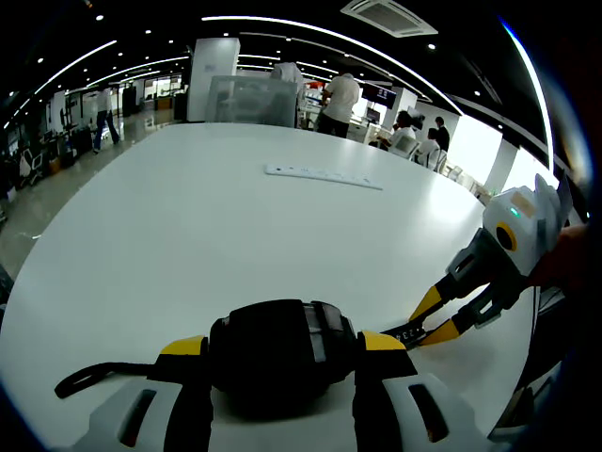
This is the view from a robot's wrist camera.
depth of the spot at pixel 162,225 -> Its depth is about 0.223 m.
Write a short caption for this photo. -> Two yellow-tipped grippers work at a white table in a busy office.
Between the spot at pixel 345,191 and the tape measure located at 273,353, what's closest to the camera? -> Going with the tape measure located at 273,353.
The spot at pixel 387,208 and the tape measure located at 273,353: distance? -> About 0.391 m apart.
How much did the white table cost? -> The photo can't show what the table cost.
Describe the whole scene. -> A gripper with yellow-tipped jaws holds a dark, rounded object over a large white table, while a second gripper reaches in from the right. A long white strip lies farther back on the table. Behind it is an open office with a dark ceiling, bright strip lights and several people.
